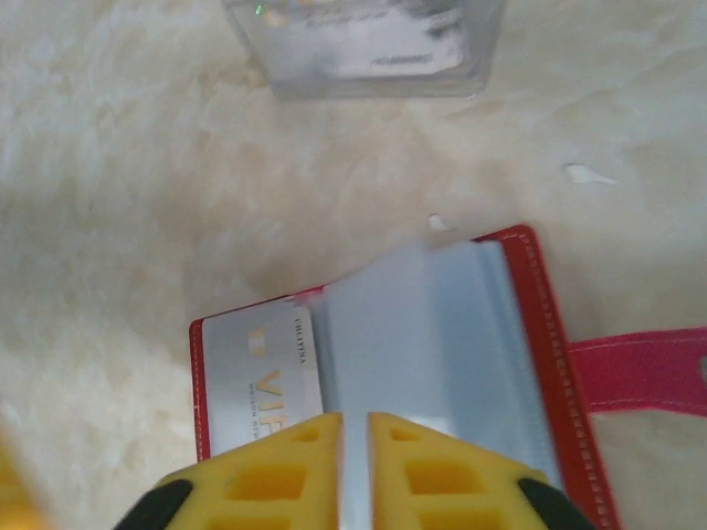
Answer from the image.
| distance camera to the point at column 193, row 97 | 25 centimeters |
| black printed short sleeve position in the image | Black printed short sleeve not visible |
